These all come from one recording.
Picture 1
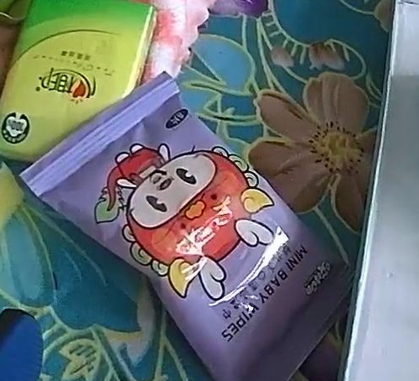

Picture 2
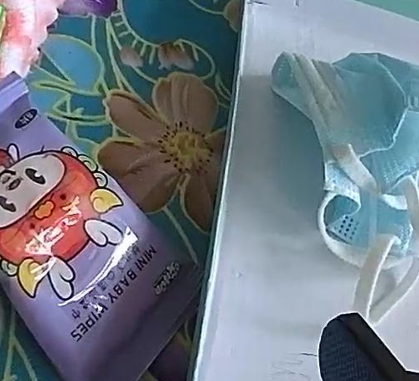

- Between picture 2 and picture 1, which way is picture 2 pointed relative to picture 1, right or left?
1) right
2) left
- 1
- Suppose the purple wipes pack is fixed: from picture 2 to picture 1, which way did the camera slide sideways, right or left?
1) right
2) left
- 2
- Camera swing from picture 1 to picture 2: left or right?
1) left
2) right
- 2
